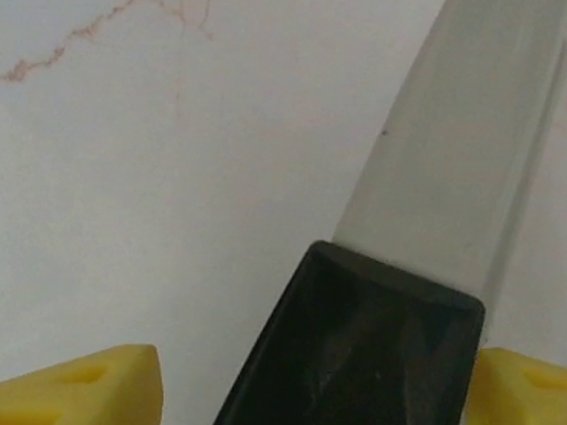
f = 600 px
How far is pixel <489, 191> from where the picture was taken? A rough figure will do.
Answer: 90 mm.
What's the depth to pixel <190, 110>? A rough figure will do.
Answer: 159 mm.
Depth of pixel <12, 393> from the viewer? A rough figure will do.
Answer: 77 mm.
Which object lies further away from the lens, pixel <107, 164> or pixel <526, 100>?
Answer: Pixel <107, 164>.
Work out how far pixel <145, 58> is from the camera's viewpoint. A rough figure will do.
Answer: 168 mm.
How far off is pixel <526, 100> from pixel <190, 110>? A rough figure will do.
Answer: 89 mm.
